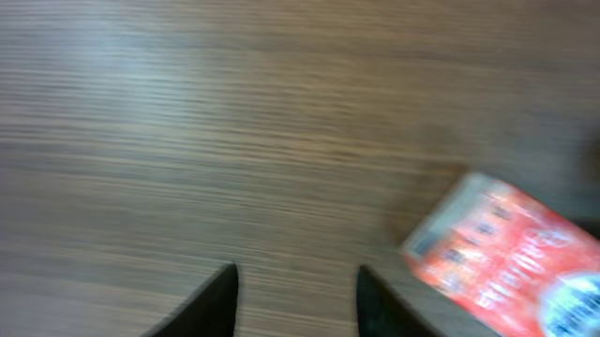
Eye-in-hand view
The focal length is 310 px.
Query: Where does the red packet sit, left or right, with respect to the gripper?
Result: right
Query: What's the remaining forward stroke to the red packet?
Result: about 1.6 cm
